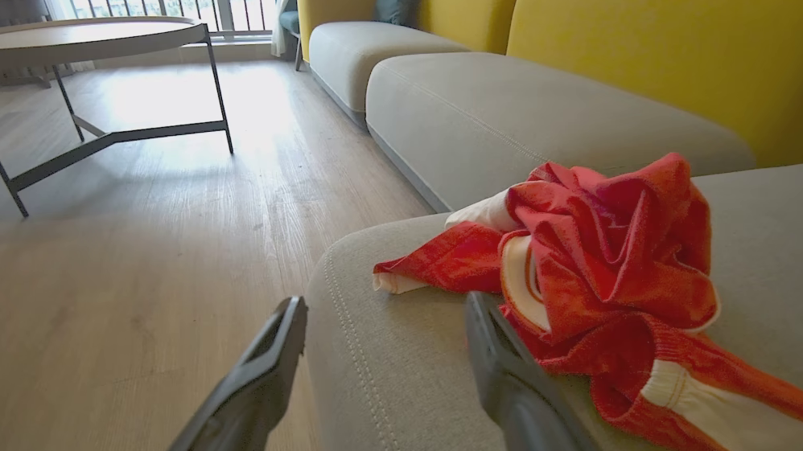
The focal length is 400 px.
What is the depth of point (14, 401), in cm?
67.3
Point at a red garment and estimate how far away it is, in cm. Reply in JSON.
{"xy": [585, 243], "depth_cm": 25.9}
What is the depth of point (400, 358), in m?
0.306
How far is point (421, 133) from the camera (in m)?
1.103
